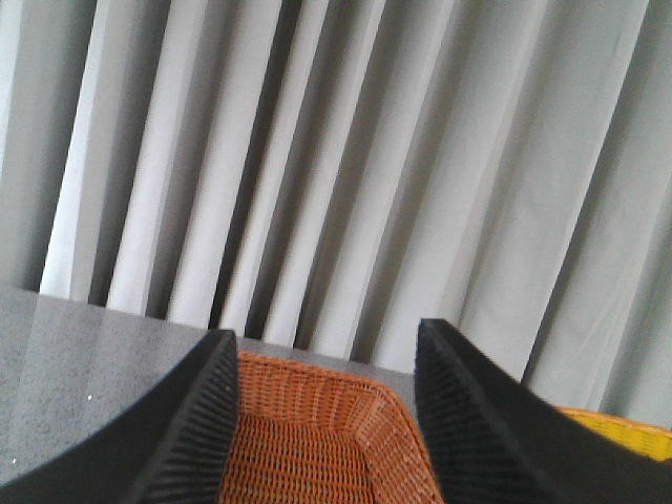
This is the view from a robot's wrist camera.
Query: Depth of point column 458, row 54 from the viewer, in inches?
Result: Point column 458, row 54 has a depth from the camera of 29.8 inches.
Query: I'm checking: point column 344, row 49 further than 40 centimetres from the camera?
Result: Yes.
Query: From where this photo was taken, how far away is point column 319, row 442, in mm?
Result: The distance from the camera to point column 319, row 442 is 542 millimetres.
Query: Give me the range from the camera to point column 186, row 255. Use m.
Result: Point column 186, row 255 has a depth from the camera of 0.750 metres.
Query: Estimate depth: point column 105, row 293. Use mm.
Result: Point column 105, row 293 lies at roughly 771 millimetres from the camera.
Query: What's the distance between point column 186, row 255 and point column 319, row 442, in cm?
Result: From point column 186, row 255 to point column 319, row 442 it is 34.2 centimetres.
